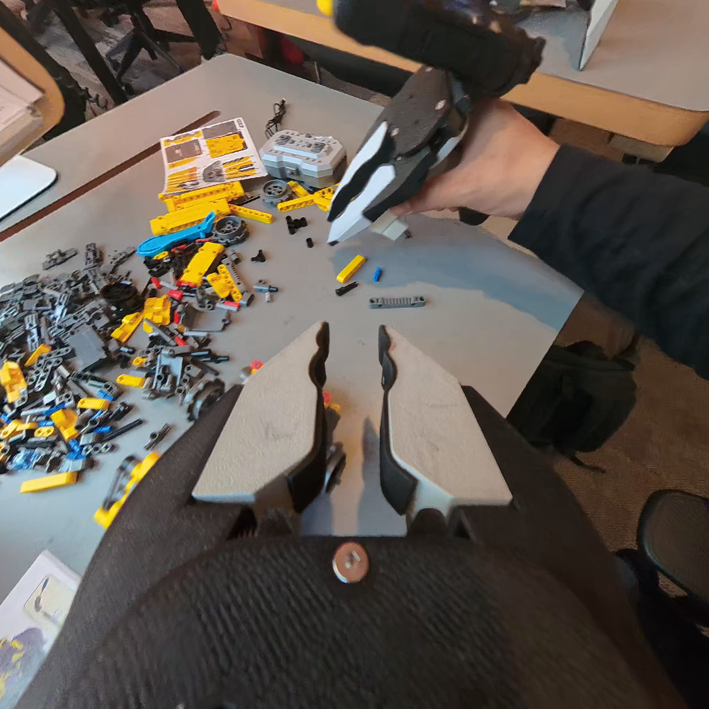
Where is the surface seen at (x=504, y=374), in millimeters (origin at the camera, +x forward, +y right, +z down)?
(258, 130, 18)

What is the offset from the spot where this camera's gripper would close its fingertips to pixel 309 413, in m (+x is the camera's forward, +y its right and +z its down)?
(-0.068, -0.013, 0.032)

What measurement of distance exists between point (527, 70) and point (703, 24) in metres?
0.398

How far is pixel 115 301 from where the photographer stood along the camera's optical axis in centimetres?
28.3

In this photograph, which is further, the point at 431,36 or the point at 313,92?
the point at 313,92

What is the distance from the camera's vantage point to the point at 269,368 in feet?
0.333

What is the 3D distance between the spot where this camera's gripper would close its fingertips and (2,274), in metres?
0.458

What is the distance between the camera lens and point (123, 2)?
1734 mm

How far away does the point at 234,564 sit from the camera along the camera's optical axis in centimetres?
4.9

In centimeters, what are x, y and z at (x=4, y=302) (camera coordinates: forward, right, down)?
(31.7, -37.3, -5.5)

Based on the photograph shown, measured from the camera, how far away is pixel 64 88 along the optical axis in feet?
3.962

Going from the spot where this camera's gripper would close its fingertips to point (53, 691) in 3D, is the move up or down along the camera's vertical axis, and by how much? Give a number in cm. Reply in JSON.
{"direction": "down", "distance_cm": 6.1}

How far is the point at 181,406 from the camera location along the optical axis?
261 mm

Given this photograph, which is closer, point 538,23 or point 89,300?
point 89,300

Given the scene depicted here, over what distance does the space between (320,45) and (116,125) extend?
1.163 ft

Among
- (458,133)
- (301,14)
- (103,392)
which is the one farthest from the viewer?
(301,14)

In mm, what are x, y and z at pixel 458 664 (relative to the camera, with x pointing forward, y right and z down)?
(40, 14, 41)

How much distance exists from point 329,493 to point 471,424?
17.4 cm

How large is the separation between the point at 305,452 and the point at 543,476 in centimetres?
5.5

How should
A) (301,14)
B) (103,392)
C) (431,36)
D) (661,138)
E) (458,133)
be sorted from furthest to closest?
1. (301,14)
2. (661,138)
3. (103,392)
4. (458,133)
5. (431,36)

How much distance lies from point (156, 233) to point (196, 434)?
36.0cm

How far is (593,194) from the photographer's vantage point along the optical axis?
0.200 m

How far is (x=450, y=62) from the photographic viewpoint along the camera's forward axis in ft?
0.581

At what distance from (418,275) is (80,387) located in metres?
0.337

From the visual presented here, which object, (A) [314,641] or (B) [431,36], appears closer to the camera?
(A) [314,641]

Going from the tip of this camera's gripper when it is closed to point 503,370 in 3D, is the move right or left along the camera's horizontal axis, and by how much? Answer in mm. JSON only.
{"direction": "right", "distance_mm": 130}

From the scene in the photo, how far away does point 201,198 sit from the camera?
364 millimetres
